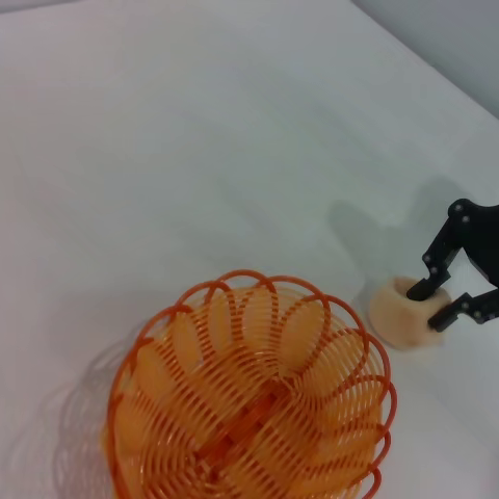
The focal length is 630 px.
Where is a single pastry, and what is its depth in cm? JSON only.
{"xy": [408, 313], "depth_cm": 42.9}
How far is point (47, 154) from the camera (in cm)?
41.7
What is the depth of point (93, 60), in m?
0.51
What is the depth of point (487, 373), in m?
0.49
